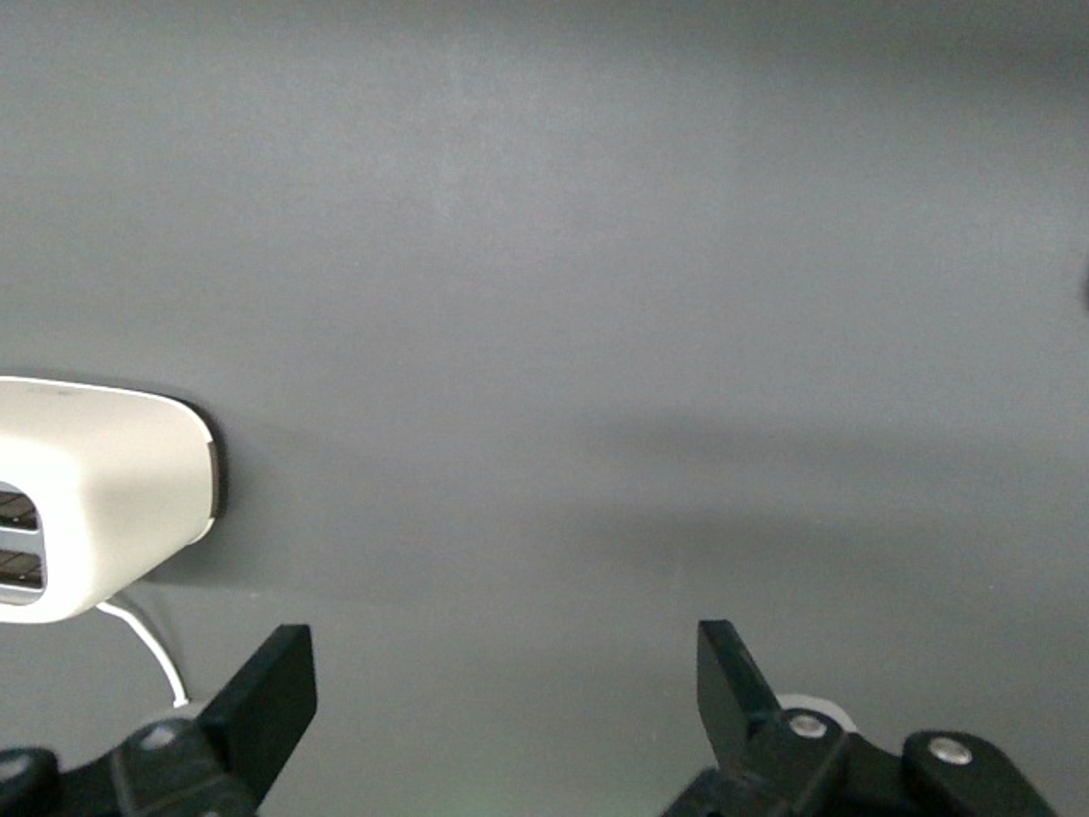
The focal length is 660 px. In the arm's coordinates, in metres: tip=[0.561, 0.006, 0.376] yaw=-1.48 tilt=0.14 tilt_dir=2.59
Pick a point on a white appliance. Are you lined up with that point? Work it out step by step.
White appliance: at (96, 494)
Spot straight below the gripper: (576, 399)
Offset right in the image ~ -0.305 m
Offset up in the image ~ -0.035 m
Image right, in the arm's axes = (cos(yaw), sin(yaw)) = (cos(-1.48), sin(-1.48)) = (0.091, -0.996)
Image up, in the arm's axes = (-sin(yaw), cos(yaw)) = (0.996, 0.091)
Move = offset right * image right + offset up * image up = -0.305 * (0.091, -0.996) + (-0.035) * (0.996, 0.091) = (-0.063, 0.301) m
New position = tip + move = (0.561, 0.006) + (-0.063, 0.301) = (0.498, 0.307) m
Distance to move = sqrt((-0.063)**2 + 0.301**2) = 0.308 m
Lined up (within 0.02 m)? 0.308 >= 0.02, so no
